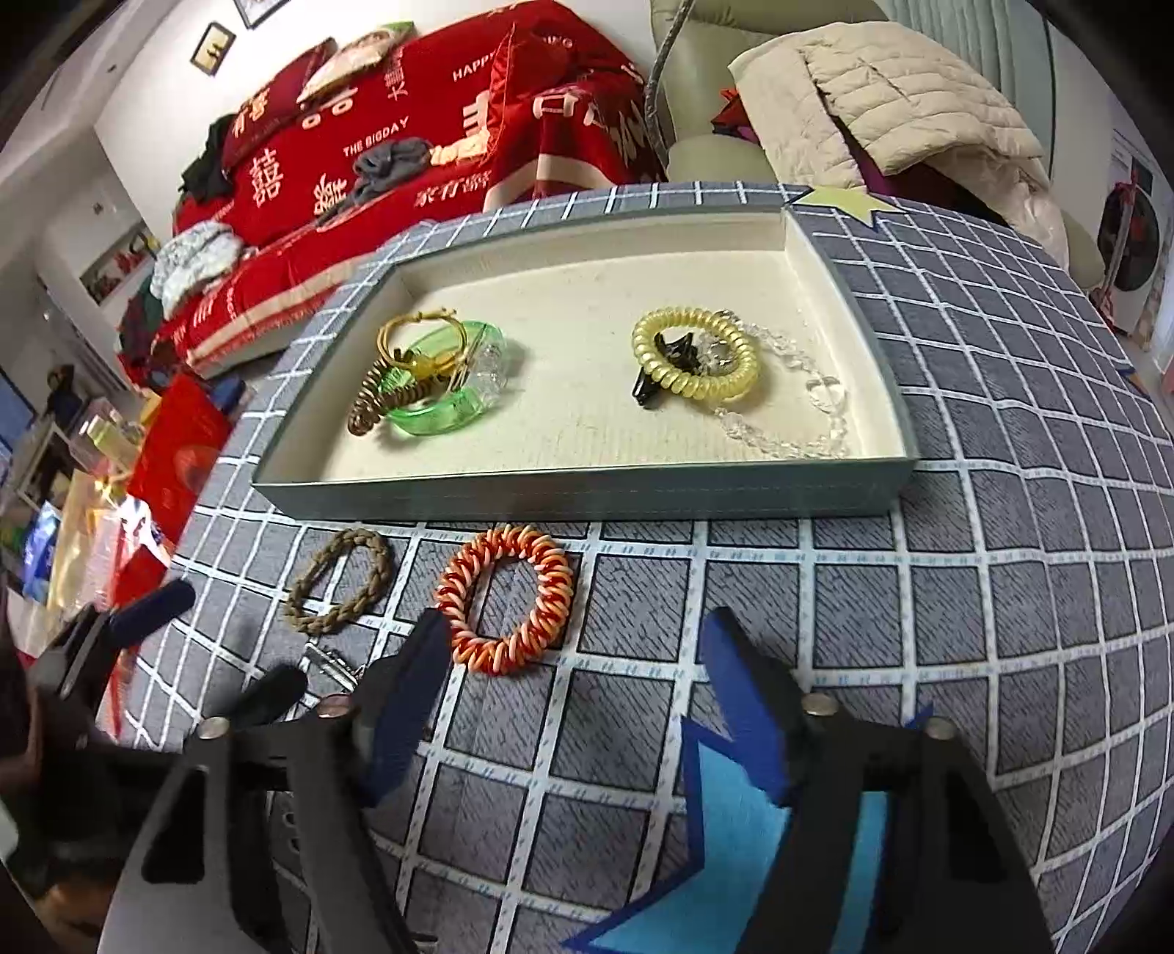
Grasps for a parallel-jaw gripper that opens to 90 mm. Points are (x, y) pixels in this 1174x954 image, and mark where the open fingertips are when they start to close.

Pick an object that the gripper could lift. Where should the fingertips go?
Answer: [[616, 371], [780, 368]]

